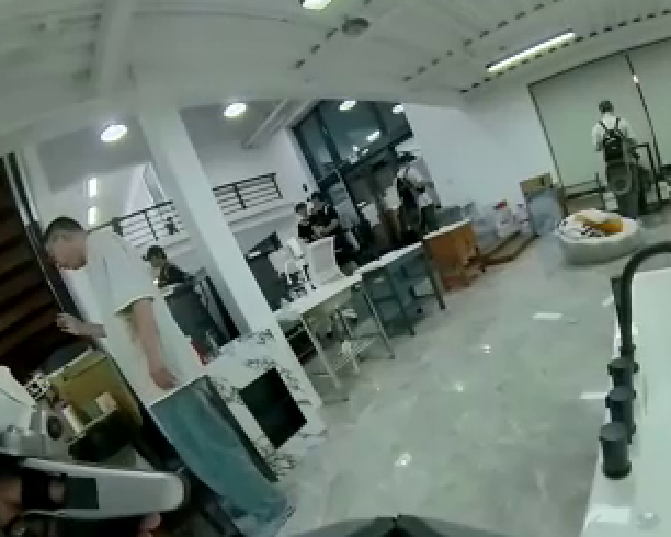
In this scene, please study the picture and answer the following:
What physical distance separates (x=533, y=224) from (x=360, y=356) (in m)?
4.283

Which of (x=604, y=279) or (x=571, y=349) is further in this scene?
(x=604, y=279)

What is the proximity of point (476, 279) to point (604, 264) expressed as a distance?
5.617ft

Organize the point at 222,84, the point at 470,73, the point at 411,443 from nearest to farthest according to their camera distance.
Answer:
the point at 411,443, the point at 222,84, the point at 470,73

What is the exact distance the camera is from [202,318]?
100.44 inches

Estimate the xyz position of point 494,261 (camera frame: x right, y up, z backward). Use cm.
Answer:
(228.8, 17.8, -457.8)

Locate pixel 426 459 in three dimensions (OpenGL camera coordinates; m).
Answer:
(0.415, -0.885, -1.339)

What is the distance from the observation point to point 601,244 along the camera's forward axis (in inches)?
109.35

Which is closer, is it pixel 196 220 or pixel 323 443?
pixel 323 443

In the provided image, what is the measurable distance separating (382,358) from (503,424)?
5.484 feet

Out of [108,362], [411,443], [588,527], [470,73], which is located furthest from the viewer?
[470,73]

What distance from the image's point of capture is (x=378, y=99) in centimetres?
455.2

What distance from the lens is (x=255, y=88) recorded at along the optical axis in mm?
3186

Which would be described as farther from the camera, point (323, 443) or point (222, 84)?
point (222, 84)

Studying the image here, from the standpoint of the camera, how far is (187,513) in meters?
1.701

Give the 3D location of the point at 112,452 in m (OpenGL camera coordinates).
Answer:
(-1.157, -0.828, -1.375)

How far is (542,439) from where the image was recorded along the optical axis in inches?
42.99

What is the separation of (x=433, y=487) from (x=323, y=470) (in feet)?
2.413

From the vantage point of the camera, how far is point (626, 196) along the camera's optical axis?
144.99 inches

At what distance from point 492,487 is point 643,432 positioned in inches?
32.88

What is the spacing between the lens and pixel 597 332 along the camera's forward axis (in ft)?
5.483

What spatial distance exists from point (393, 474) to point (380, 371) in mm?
1336

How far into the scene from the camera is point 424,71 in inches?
180.63
